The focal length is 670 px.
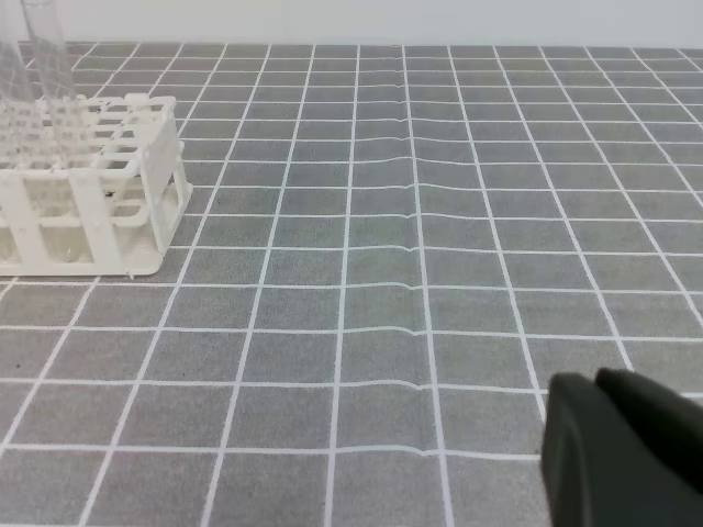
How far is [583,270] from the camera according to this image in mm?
386

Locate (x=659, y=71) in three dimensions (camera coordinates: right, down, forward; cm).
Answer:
(30.9, -20.3, 65.1)

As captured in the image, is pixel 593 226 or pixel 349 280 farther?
pixel 593 226

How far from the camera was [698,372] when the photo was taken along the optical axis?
319 mm

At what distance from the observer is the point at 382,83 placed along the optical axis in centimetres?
63.2

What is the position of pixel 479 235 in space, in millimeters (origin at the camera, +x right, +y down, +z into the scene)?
(87, -29, 418)

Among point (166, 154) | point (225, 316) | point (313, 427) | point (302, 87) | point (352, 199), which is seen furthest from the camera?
point (302, 87)

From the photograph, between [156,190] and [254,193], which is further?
[254,193]

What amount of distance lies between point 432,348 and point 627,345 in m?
0.097

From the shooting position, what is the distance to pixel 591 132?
0.539m

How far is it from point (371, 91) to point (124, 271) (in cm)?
32.8

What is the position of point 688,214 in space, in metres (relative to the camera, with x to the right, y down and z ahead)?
(0.225, -0.044, 0.436)

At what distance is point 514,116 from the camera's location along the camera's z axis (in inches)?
22.35

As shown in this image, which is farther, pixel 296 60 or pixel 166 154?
pixel 296 60

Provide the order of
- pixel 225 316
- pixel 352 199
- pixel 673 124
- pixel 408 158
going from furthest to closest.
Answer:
pixel 673 124 → pixel 408 158 → pixel 352 199 → pixel 225 316

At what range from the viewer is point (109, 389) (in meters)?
0.313

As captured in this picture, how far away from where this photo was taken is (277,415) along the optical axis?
0.298 m

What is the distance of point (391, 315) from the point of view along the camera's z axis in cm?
35.4

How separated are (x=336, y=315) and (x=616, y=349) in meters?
0.141

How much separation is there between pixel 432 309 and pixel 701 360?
131mm

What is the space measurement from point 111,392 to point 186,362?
0.036m

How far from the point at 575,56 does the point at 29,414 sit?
61.6 centimetres

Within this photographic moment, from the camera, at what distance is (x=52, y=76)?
1.098 ft
